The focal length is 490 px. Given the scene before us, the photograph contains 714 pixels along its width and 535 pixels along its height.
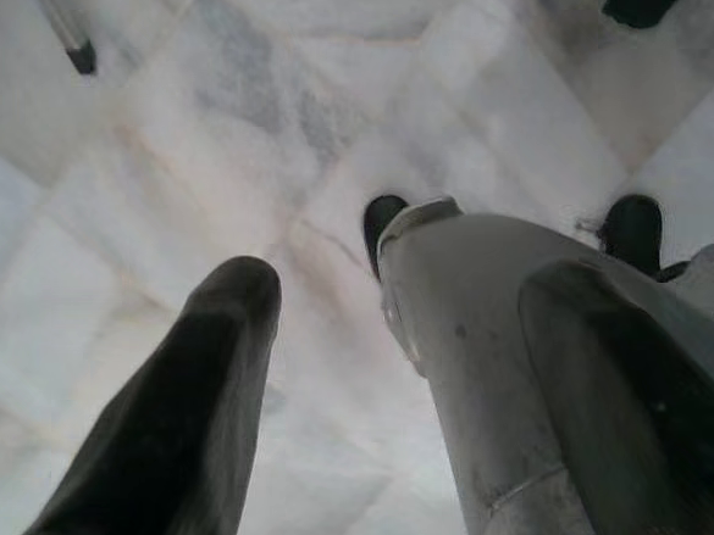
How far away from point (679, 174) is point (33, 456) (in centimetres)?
89.4

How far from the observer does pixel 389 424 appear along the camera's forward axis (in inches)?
24.19

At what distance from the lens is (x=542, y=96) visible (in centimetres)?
55.7

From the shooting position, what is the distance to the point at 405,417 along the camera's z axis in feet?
2.010

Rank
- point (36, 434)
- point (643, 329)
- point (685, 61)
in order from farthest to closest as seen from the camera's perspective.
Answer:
point (36, 434) → point (685, 61) → point (643, 329)

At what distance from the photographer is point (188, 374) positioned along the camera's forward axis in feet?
0.205

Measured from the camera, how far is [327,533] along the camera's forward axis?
0.640 m

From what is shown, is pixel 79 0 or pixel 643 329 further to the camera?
pixel 79 0

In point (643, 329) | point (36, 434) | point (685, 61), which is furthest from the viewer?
point (36, 434)

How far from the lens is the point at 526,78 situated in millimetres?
556

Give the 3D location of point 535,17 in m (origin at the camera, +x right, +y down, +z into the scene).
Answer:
(0.206, -0.289, 0.550)

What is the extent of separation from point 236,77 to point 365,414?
1.442 ft

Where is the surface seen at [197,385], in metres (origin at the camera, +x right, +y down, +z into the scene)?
(-0.020, 0.015, 0.061)

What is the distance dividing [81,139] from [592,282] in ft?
2.114

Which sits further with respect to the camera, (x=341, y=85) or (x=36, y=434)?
(x=36, y=434)

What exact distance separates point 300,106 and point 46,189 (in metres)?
0.330

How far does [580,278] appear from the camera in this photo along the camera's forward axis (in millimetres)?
88

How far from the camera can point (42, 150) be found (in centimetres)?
58.9

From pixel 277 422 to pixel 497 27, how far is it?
547 mm

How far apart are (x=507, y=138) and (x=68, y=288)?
57.1 cm

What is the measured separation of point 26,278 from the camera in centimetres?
61.5

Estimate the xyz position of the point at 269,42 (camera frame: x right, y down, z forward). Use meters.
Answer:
(-0.102, -0.263, 0.562)

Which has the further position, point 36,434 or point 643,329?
point 36,434
